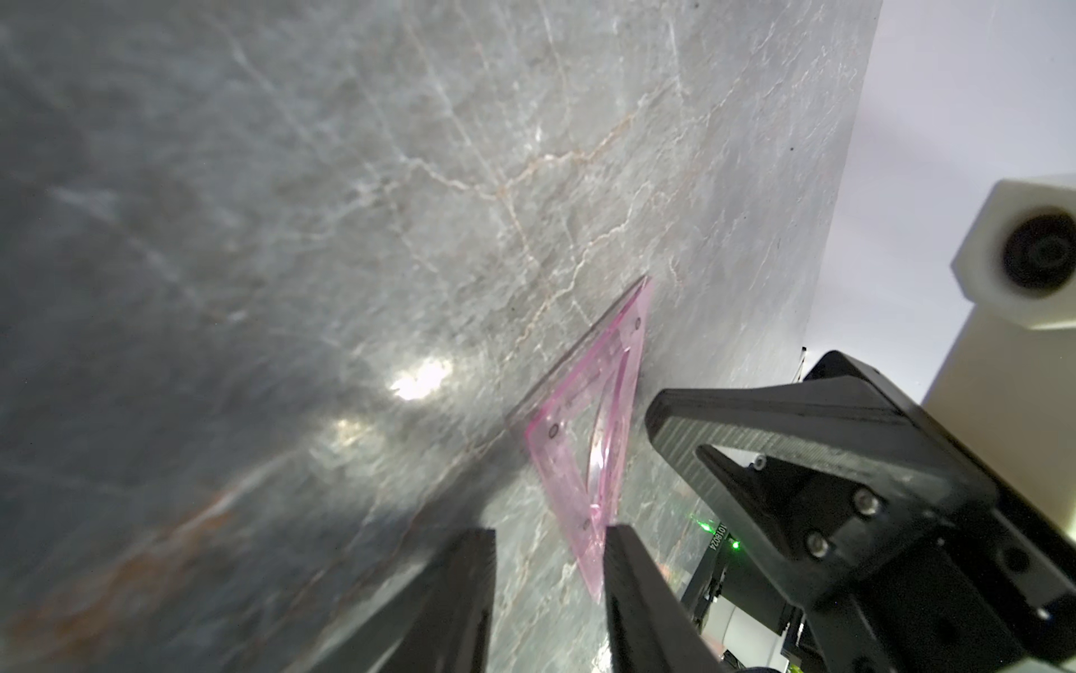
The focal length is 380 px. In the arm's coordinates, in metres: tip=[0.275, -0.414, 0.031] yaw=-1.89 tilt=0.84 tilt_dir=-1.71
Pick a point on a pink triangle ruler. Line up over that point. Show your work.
Pink triangle ruler: pixel (603, 372)
Spot straight below the gripper: (507, 518)
Offset right in the picture ≈ 0.041 m
Offset up in the picture ≈ 0.027 m
Picture right, in the arm's axes = (cos(yaw), sin(yaw)) = (cos(-1.89), sin(-1.89)) = (-0.314, -0.949)
Picture up, in the arm's axes = (-sin(yaw), cos(yaw)) = (0.949, -0.314)
Move = offset right × picture right + offset up × picture up = 0.041 × (-0.314, -0.949) + 0.027 × (0.949, -0.314) = (0.013, -0.047) m
Target = tip + move = (0.275, -0.414) + (0.013, -0.047) = (0.288, -0.461) m
Distance to move = √(0.013² + (-0.047)²) = 0.049 m
Lined up already (within 0.02 m)? 0.049 ≥ 0.02, so no
